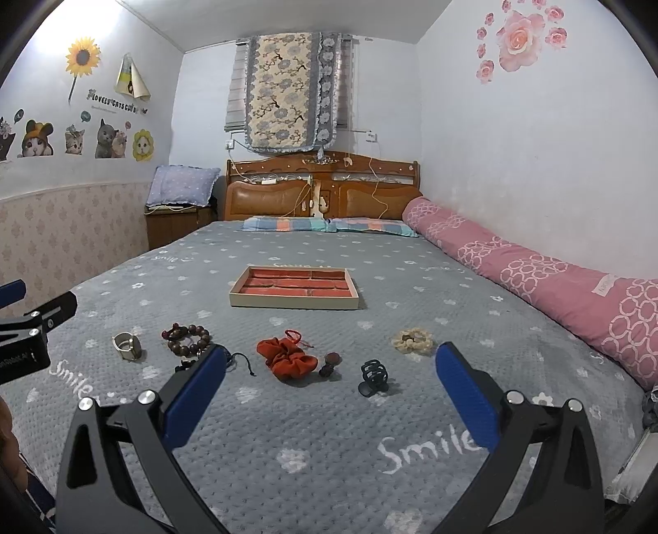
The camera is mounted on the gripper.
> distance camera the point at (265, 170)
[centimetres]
216 cm, roughly.
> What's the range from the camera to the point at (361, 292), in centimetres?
It's about 75 cm away.
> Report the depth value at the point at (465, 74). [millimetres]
Approximately 1172 mm.
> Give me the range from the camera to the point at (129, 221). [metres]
It's 1.62 m away.
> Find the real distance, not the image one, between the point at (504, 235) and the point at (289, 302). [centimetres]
About 115 cm apart.
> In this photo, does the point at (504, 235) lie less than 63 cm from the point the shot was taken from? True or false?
false
